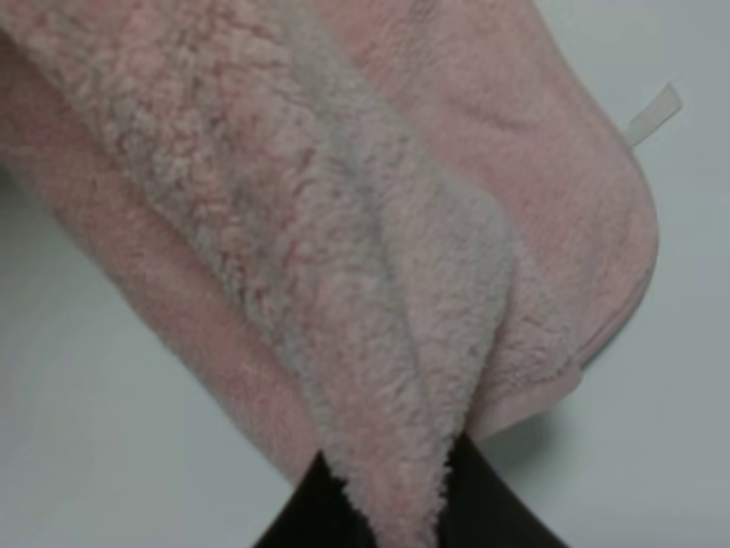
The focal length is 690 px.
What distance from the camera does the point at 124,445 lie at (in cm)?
19.6

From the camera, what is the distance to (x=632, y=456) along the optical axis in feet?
0.685

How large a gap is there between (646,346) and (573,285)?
1.31 inches

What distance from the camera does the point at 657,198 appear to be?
7.99 inches

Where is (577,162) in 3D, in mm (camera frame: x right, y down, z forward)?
(59, -31, 196)

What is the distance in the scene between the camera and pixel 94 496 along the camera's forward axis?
7.77 inches

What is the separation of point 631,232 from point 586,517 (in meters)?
0.085

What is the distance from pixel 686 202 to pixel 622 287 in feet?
0.106

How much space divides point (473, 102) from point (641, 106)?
0.048 m

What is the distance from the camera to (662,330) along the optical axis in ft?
0.677

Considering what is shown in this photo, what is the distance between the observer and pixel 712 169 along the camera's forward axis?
0.667ft

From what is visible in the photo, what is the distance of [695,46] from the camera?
0.198 meters

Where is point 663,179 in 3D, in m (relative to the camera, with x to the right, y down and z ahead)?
(0.086, -0.027, 0.202)

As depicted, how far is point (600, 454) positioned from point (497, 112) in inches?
4.13

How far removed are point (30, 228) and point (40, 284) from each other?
0.051 feet

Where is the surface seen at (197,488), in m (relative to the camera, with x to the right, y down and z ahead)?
(-0.048, 0.061, 0.199)

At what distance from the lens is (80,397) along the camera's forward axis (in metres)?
0.195

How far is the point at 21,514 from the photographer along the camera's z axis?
0.197 meters
